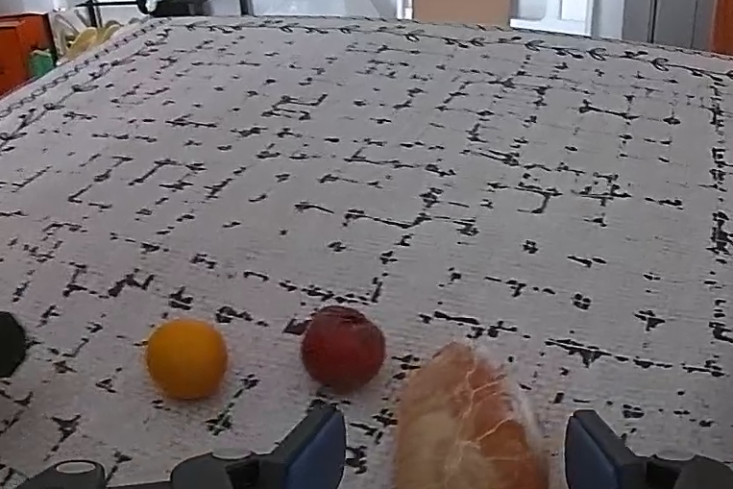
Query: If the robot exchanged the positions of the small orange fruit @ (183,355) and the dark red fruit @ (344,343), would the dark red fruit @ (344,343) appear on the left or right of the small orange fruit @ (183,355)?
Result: Left
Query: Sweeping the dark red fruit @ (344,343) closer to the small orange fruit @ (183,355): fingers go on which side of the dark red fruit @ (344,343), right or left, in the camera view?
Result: Right
